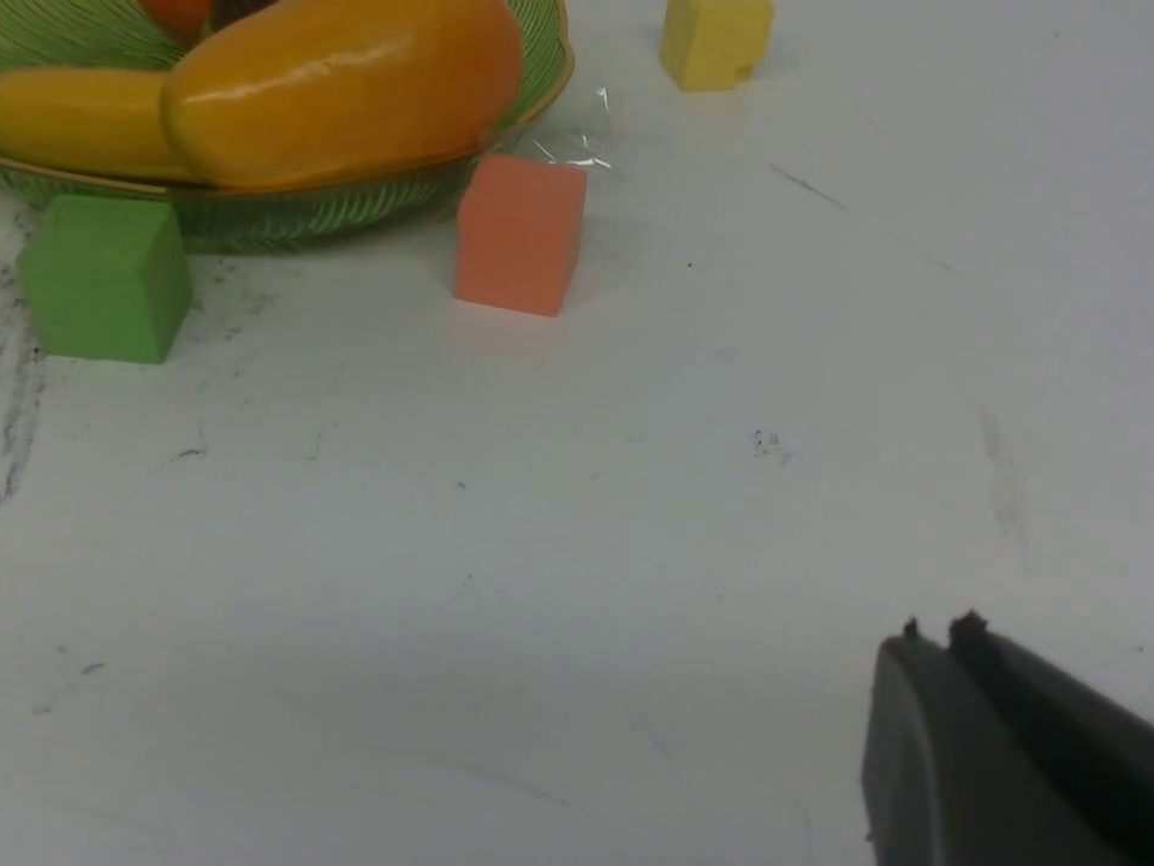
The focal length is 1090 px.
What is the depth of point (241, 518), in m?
0.282
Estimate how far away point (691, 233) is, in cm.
39.2
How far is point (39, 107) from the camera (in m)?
0.368
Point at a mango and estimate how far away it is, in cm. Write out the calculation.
Pixel: (335, 92)
Opposite edges: (163, 104), (520, 75)
Size in the image = √((520 − 163)² + (104 − 75)²) = 358 px
Real size ≈ 11.4 cm
Distance = focal length × real size ÷ size in the image = 1090 × 11.4 ÷ 358 = 34.7 cm
